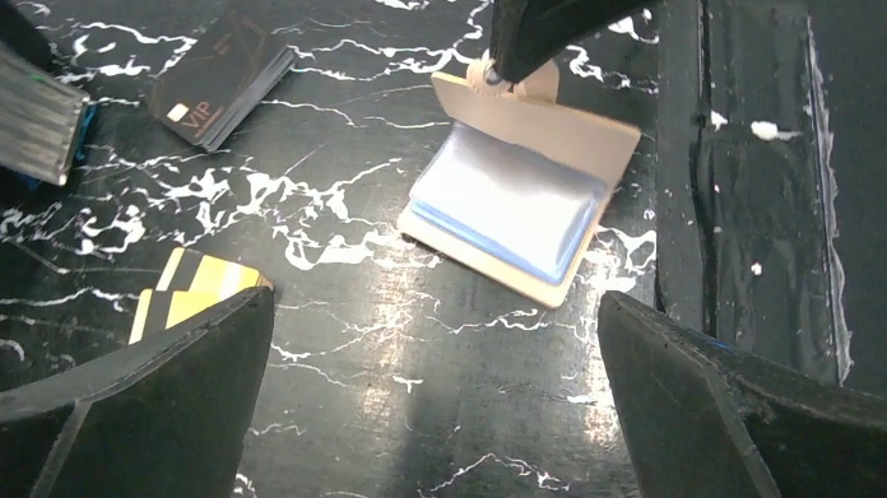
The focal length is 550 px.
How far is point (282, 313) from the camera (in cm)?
31.8
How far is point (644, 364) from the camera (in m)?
0.116
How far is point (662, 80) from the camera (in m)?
0.354
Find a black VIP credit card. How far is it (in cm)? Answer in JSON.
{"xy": [213, 87], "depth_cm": 34.8}
